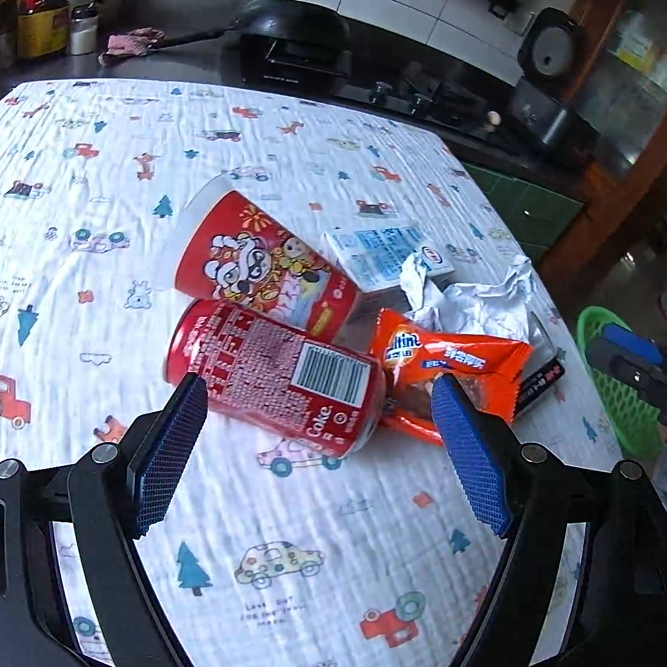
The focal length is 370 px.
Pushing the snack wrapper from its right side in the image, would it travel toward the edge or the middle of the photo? the middle
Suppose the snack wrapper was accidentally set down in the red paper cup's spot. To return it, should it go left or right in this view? right
